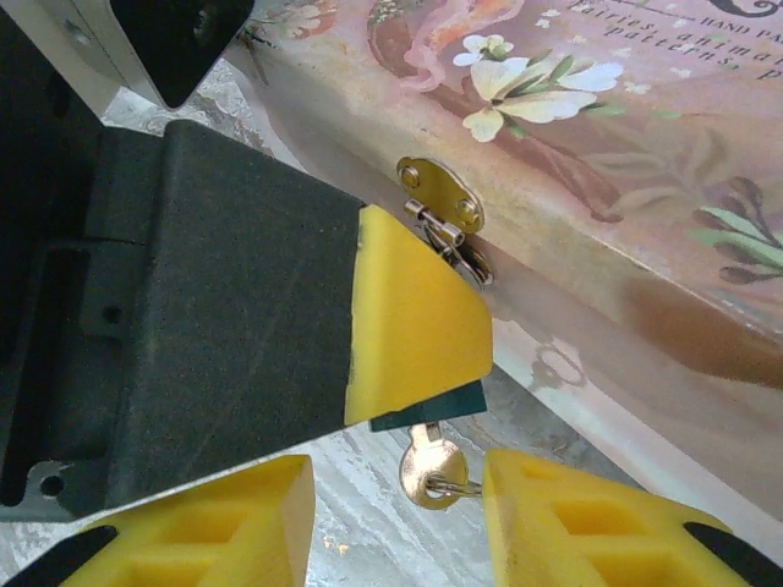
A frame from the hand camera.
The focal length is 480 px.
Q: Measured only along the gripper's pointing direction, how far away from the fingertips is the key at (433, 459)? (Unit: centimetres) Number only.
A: 1.3
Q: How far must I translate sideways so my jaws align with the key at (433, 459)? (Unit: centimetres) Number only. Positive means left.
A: -0.8
